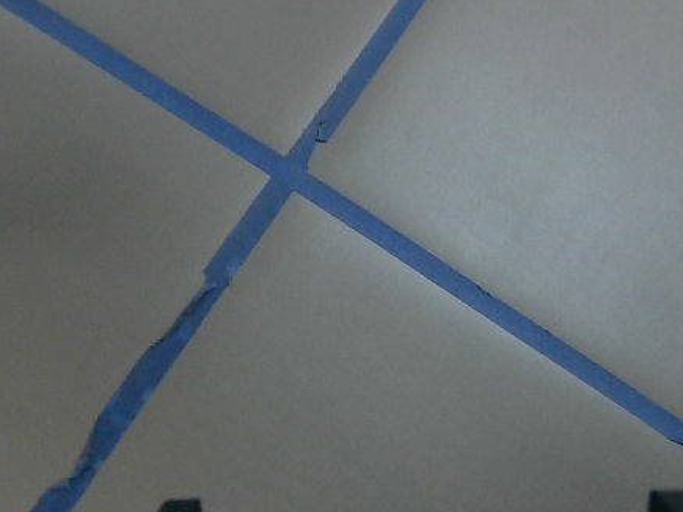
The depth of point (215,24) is 11.6 inches.
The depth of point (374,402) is 10.6 inches.
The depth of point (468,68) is 12.8 inches.
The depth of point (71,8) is 11.0 inches.
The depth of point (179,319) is 10.2 inches.
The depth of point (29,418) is 9.3 inches.
